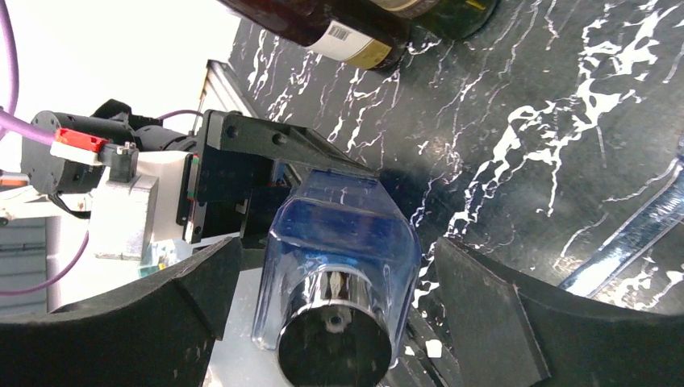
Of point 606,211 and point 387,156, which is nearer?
point 606,211

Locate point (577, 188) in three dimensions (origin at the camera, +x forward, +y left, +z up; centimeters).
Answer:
(25.8, -17.4, 0.7)

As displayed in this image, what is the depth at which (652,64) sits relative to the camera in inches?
8.96

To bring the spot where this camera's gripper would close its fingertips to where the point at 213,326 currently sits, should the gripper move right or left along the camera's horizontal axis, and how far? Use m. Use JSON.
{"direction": "left", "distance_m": 0.041}

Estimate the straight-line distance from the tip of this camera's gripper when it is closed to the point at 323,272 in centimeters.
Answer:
4.4

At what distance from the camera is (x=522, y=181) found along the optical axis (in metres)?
0.29

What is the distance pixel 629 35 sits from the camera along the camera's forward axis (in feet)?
0.78

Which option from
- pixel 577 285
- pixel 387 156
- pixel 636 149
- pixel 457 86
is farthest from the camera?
pixel 387 156

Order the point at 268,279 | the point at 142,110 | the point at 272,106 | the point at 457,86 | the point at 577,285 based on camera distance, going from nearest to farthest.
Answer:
1. the point at 268,279
2. the point at 577,285
3. the point at 457,86
4. the point at 272,106
5. the point at 142,110

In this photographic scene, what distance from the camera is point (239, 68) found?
668mm

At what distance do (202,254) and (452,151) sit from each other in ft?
0.90

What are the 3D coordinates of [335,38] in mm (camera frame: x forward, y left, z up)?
(321, 7, 146)

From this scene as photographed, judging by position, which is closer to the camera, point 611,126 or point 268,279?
point 268,279

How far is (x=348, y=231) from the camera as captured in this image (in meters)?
0.13

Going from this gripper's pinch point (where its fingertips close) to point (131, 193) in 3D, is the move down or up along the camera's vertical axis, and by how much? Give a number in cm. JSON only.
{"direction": "up", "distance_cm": 2.1}

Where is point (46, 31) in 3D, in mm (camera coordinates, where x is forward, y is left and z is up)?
(583, 499, 280)

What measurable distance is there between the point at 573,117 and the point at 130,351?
0.30m

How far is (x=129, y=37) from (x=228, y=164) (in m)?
0.59

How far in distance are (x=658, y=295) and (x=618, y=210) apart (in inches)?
2.28

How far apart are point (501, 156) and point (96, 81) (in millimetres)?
739

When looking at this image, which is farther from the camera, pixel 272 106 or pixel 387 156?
pixel 272 106

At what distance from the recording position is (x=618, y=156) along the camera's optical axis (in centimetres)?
24.0

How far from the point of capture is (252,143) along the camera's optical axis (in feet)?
0.75

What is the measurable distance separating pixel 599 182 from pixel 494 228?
0.280ft

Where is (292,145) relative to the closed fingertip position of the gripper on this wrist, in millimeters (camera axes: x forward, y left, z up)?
(92, 33, 55)

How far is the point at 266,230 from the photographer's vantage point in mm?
288

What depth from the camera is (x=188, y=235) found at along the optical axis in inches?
9.33
